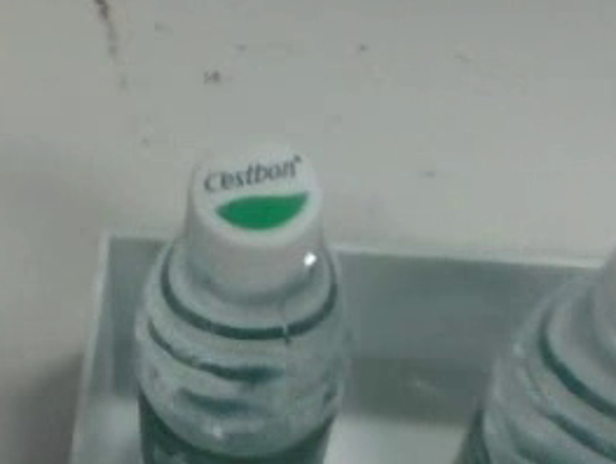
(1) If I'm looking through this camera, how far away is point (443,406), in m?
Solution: 0.513 m.
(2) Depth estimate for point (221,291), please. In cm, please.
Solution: 35.1 cm.
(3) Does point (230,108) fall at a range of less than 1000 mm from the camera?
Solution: Yes.
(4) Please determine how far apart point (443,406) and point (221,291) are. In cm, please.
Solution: 18.3 cm.
